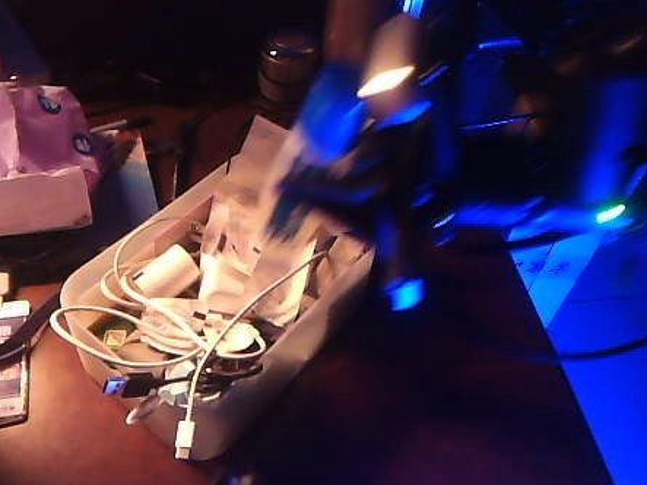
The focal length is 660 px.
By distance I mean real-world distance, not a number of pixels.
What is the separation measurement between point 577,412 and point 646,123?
292 millimetres

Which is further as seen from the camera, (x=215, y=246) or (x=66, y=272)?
(x=66, y=272)

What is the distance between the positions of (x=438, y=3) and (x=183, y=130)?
1.622 feet

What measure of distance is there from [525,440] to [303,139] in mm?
299

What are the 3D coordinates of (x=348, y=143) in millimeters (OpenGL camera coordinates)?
(15, 59, -391)

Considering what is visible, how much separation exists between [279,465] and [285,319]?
0.360 feet

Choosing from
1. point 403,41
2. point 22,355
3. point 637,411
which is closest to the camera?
point 403,41

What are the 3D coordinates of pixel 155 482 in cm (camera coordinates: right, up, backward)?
(-12.0, -17.1, -47.8)

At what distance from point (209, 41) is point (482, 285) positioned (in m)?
0.450

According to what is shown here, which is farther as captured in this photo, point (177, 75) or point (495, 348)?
point (177, 75)

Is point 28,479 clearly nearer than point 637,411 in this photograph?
Yes

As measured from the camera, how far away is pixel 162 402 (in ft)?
1.385

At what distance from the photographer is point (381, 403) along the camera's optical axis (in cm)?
53.2

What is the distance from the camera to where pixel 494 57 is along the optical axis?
83.9 centimetres

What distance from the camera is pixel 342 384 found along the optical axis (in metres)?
0.539

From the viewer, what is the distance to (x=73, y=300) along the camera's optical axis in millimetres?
472

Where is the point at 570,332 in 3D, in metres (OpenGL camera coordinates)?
(0.543, -0.197, -1.493)

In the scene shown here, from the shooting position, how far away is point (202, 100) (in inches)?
29.26

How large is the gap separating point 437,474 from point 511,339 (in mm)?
142

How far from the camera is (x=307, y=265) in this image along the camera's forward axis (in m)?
0.519

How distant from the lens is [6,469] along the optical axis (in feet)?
1.554

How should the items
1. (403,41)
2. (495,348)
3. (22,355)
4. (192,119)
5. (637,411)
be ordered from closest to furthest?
(403,41) → (22,355) → (495,348) → (192,119) → (637,411)

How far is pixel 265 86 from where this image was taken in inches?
29.29
